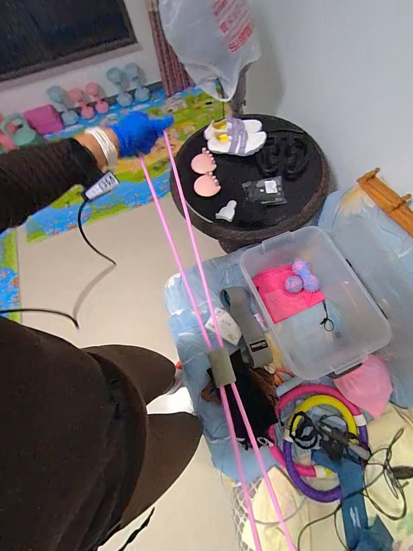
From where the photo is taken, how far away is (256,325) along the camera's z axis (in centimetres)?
93.8

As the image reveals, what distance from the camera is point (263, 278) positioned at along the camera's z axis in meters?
1.010

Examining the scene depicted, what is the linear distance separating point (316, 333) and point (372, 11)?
53.71 inches

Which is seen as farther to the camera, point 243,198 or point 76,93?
point 76,93

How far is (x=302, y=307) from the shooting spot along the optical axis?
983 millimetres

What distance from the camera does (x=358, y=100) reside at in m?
1.341

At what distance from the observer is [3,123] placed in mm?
1697

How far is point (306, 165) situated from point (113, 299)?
4.443ft

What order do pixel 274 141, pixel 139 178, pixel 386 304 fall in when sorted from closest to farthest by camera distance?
pixel 386 304, pixel 274 141, pixel 139 178

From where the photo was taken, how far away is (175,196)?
1035mm

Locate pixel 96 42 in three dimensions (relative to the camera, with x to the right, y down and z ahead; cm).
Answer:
(-72.0, -155.2, 171.6)

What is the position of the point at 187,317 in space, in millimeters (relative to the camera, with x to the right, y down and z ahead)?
(-69, 165, 1029)

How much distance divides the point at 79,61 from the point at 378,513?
2566 millimetres

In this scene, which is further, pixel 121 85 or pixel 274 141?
pixel 121 85

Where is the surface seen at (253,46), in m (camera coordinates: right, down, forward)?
(0.184, -0.880, 0.931)

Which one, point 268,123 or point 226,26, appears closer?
point 226,26

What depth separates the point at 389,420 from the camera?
0.832m

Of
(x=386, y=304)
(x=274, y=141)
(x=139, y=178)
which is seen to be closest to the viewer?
(x=386, y=304)

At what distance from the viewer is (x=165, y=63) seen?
1.779 metres

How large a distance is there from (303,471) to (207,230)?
0.840m

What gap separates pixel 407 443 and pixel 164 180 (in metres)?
1.715

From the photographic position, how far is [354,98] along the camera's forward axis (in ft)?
4.378

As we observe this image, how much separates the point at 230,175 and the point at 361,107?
1.097 metres
